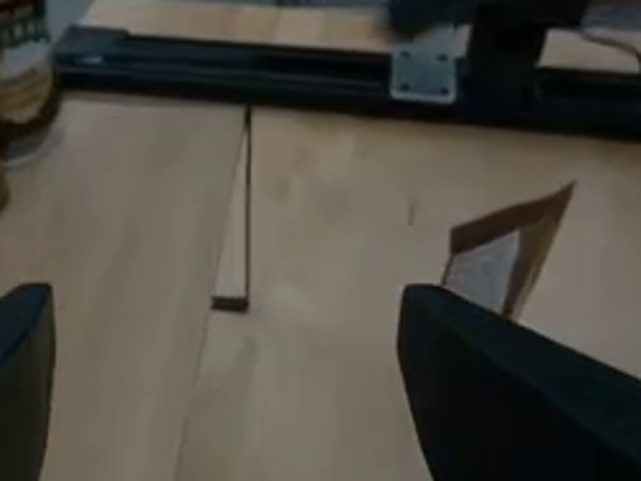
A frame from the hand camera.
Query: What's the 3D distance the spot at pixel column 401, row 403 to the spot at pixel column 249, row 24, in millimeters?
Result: Close to 440 millimeters.
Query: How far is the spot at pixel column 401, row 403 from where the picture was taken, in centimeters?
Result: Estimated at 47.9 centimeters.
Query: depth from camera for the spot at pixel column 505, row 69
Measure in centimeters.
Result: Depth: 66.9 centimeters.
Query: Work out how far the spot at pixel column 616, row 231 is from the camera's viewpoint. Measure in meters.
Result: 0.606 meters or so.
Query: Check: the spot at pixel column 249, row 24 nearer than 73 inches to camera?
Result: Yes.
